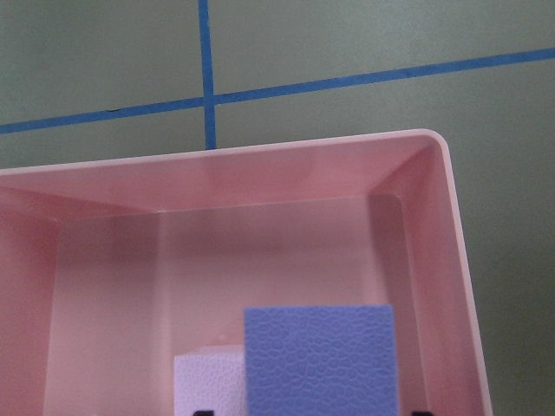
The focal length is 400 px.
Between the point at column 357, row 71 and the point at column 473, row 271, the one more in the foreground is the point at column 473, row 271.
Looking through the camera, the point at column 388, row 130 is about thirty-five centimetres away.
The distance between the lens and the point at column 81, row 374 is thirty-three centimetres.
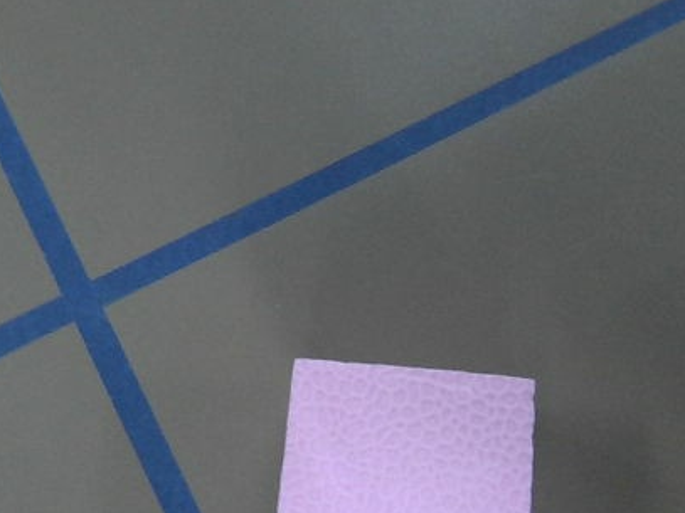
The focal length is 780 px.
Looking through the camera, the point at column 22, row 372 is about twenty-five centimetres away.
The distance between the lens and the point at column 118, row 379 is twenty-five centimetres.
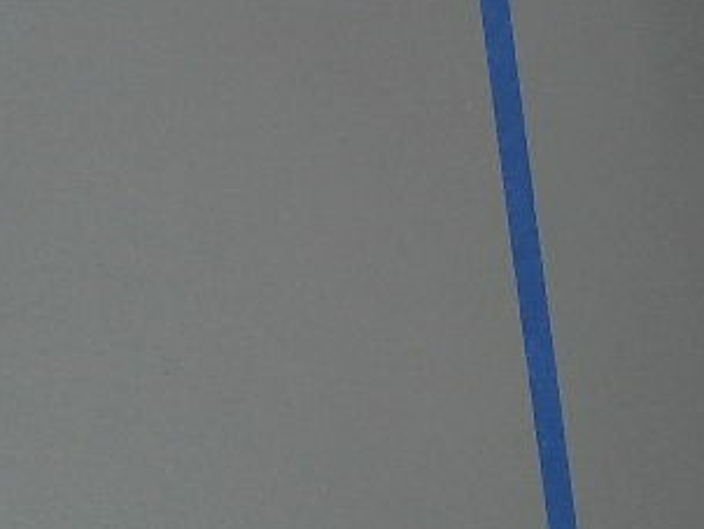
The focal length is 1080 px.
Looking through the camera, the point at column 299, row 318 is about thirty-eight centimetres away.
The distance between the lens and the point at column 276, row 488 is thirty-eight centimetres.
